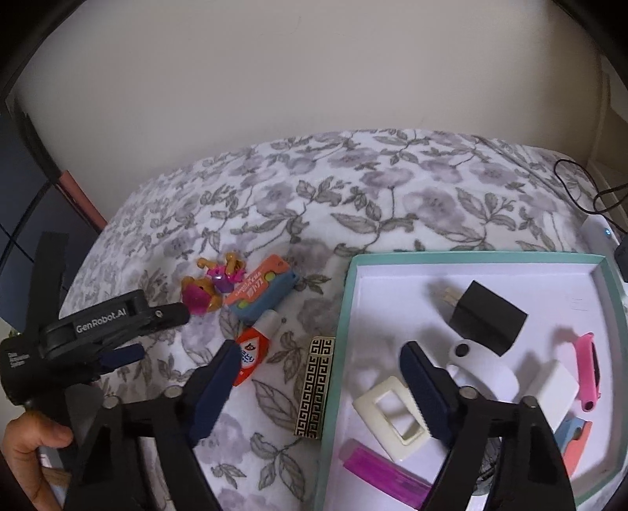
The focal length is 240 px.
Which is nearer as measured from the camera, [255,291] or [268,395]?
[268,395]

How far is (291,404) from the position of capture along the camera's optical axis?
0.554 feet

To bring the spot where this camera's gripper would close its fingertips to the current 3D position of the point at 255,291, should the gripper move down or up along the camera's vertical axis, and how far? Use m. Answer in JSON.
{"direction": "up", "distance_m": 0.023}

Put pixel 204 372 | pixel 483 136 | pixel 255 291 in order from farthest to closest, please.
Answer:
pixel 483 136, pixel 255 291, pixel 204 372

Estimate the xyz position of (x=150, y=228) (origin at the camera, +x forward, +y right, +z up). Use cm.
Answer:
(40.2, -34.6, 9.9)

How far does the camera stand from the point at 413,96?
30.1 cm

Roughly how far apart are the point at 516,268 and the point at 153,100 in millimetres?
797

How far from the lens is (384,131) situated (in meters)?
0.350

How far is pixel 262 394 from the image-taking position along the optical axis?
0.179 meters

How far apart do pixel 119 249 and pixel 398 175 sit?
0.584 m

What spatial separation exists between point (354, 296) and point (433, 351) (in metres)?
0.075

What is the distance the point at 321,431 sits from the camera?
14.0 cm

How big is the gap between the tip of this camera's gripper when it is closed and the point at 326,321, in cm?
7.1

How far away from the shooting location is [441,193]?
24.1 cm

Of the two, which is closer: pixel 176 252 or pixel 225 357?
pixel 225 357

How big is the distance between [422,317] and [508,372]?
86mm

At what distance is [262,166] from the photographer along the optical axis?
38.2cm

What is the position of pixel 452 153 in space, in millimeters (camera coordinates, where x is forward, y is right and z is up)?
(278, 194, 179)

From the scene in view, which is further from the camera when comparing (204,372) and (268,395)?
(268,395)

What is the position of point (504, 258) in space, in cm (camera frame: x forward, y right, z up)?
(15.8, 15.5, 1.5)

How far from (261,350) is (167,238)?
0.969 feet

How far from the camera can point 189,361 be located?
0.212 metres

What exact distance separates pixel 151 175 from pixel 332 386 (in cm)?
85.7

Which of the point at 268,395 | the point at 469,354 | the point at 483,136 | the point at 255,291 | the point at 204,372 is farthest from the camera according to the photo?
the point at 483,136

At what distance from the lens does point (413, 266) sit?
0.188 meters

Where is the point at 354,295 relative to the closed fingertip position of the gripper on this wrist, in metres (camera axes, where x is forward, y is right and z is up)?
(0.061, 0.027, 0.022)

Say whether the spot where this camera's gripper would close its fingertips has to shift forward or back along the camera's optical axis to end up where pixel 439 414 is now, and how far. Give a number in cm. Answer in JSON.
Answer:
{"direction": "back", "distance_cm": 6.4}
